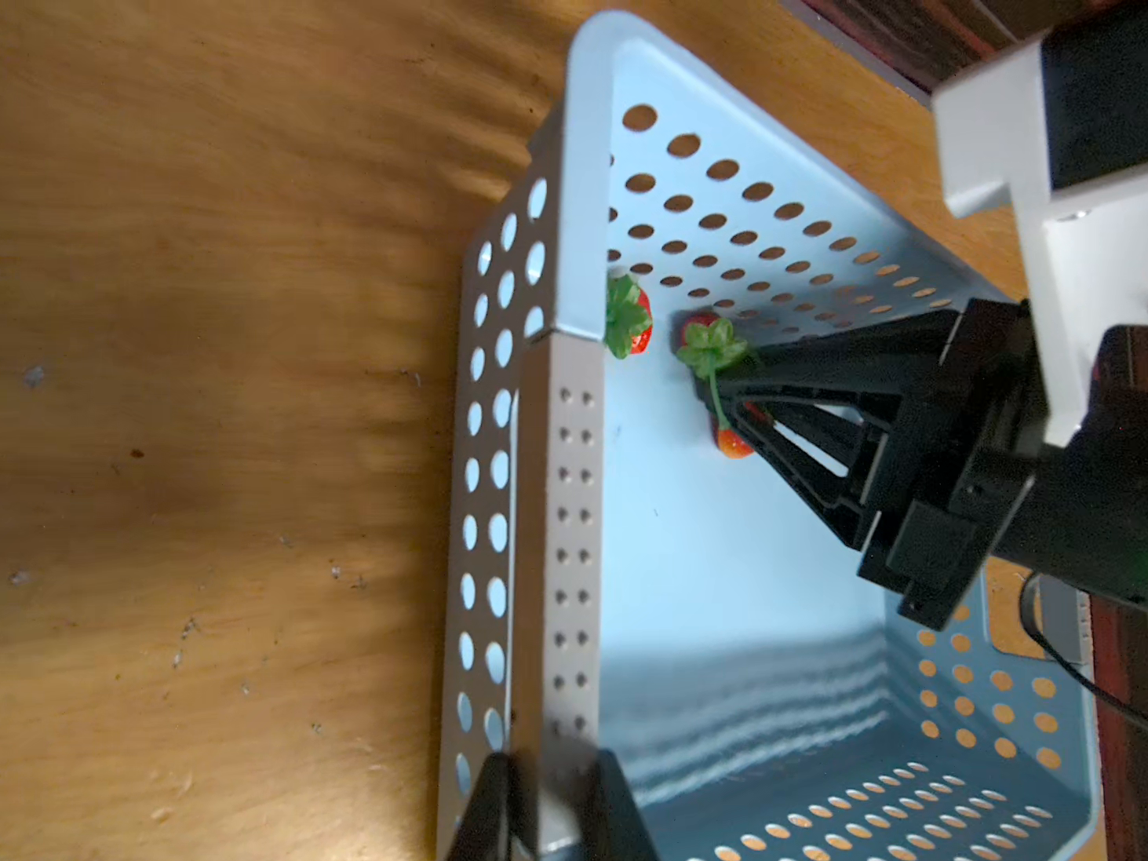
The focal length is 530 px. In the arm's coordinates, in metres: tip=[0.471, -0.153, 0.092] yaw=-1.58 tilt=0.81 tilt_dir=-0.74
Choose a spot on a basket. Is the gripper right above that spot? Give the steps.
Basket: pixel (859, 763)
Where the gripper would land: (388, 677)
Error right in the picture: about 0.221 m
Error up in the picture: about -0.065 m
Picture right, in the arm's axes = (cos(yaw), sin(yaw)) = (cos(-1.58), sin(-1.58)) = (-0.009, -1.000)
Picture up, in the arm's axes = (-sin(yaw), cos(yaw)) = (1.000, -0.009)
Move = error right * picture right + error up * picture up = 0.221 * (-0.009, -1.000) + (-0.065) * (1.000, -0.009) = (-0.067, -0.220) m
New position = tip + move = (0.471, -0.153) + (-0.067, -0.220) = (0.404, -0.373) m
Length of the move = sqrt((-0.067)^2 + (-0.220)^2) = 0.230 m
Lined up (within 0.02 m)? 0.230 >= 0.02, so no
